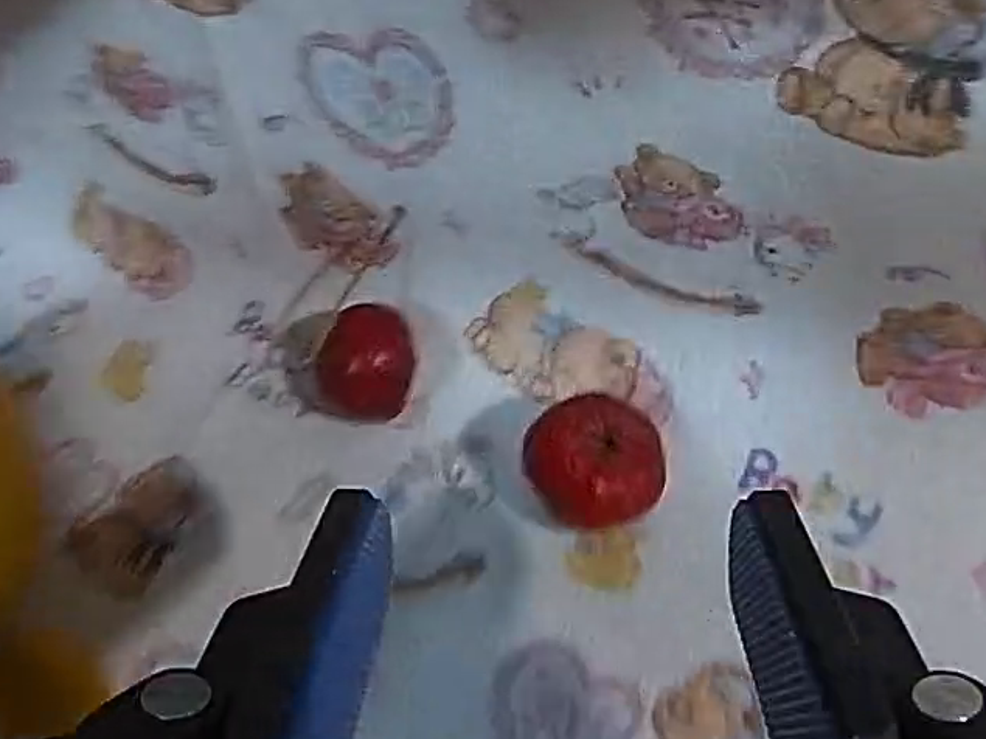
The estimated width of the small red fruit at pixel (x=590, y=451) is 1.0 inches.
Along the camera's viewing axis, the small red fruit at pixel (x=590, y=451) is 7.0 inches out.
